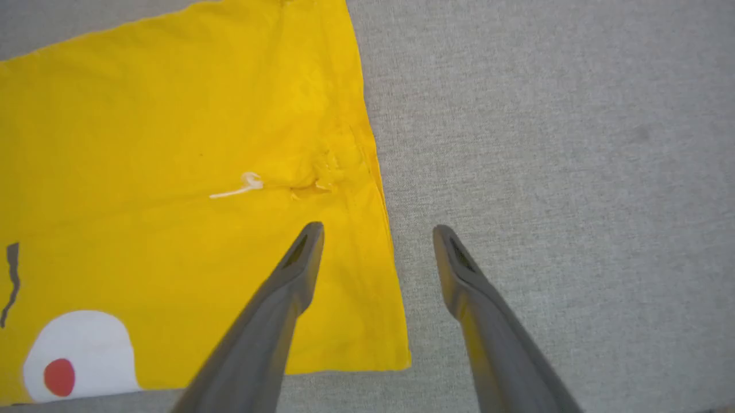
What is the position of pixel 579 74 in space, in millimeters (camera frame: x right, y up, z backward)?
(118, 75, -157)

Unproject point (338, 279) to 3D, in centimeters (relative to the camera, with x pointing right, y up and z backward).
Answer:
(-1.5, -3.6, -14.0)

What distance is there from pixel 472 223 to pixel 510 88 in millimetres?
79

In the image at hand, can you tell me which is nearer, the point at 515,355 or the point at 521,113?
the point at 515,355

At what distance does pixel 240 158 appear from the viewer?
0.150 metres

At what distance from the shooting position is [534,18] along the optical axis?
0.537 ft

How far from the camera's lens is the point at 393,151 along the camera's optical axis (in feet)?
0.495

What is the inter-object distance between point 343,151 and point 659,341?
0.189 m

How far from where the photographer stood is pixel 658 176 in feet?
0.484

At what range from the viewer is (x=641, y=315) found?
141 mm

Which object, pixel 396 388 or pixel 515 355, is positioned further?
pixel 396 388

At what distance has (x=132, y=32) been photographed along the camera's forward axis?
16.9 cm

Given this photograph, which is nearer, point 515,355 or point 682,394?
point 515,355

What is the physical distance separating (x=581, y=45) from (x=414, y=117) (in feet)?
0.355

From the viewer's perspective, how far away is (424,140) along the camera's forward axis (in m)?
0.151

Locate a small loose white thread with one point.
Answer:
(254, 184)

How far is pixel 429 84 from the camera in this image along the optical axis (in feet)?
0.512

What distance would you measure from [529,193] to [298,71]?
0.138m
